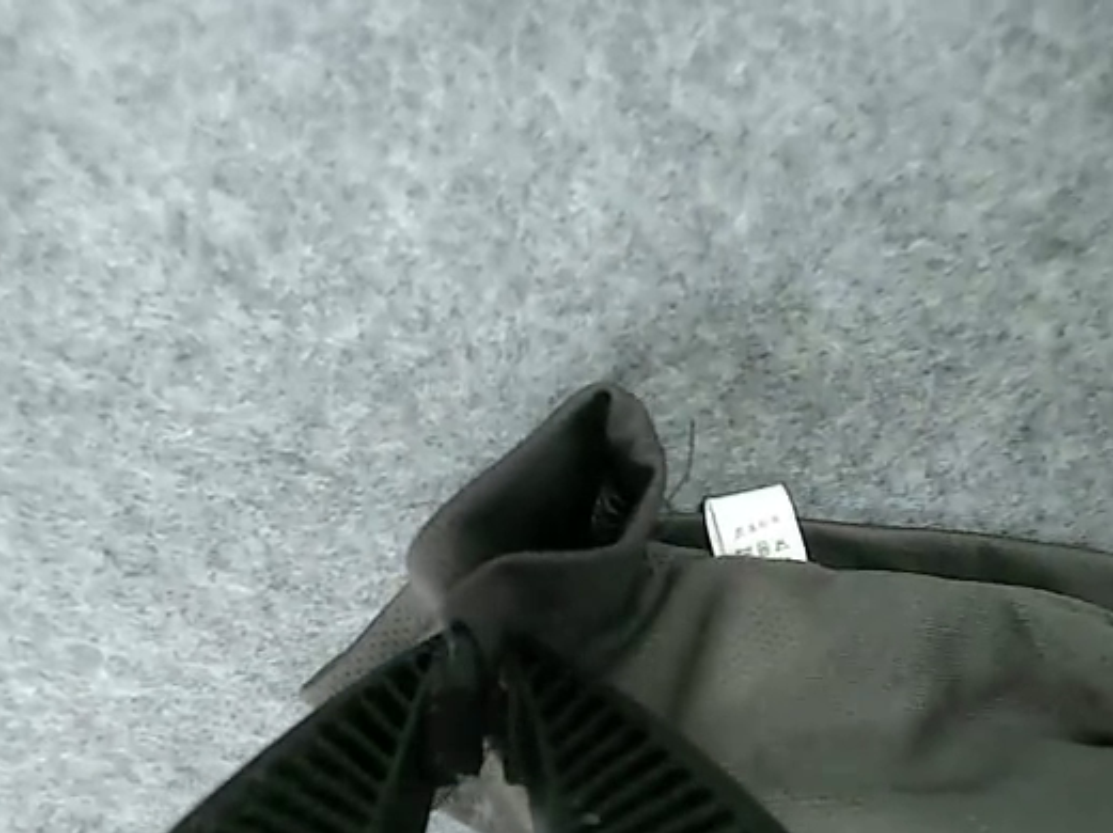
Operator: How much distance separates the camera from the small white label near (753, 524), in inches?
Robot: 6.3 inches
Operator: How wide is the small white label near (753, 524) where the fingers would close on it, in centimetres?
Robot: 1.1 centimetres
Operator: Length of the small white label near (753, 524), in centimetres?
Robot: 1.6 centimetres
